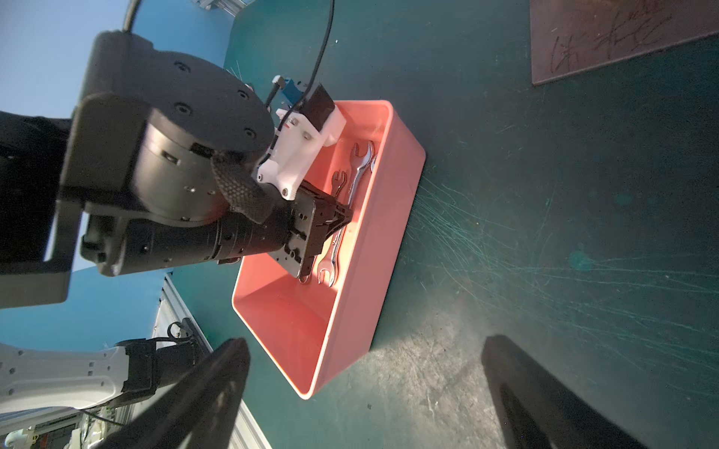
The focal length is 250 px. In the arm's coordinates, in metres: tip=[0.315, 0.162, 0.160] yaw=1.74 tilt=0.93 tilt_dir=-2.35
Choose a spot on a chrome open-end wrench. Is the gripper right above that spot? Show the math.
Chrome open-end wrench: pixel (358, 161)
Where the gripper would land: (469, 320)
Gap right in the image ≈ -0.113 m
Gap up in the image ≈ 0.163 m
Image right, in the arm's axes = (cos(yaw), sin(yaw)) = (cos(1.74), sin(1.74)) = (-0.168, 0.986)
Image up, in the arm's axes = (-sin(yaw), cos(yaw)) = (-0.986, -0.168)
Move = gap right × image right + gap up × image up = -0.113 × (-0.168, 0.986) + 0.163 × (-0.986, -0.168) = (-0.142, -0.139) m
Goal = tip + move = (0.315, 0.162) + (-0.142, -0.139) = (0.173, 0.023) m
Length of the move = √((-0.142)² + (-0.139)²) = 0.199 m
Lined up (within 0.02 m)? 0.199 ≥ 0.02, so no
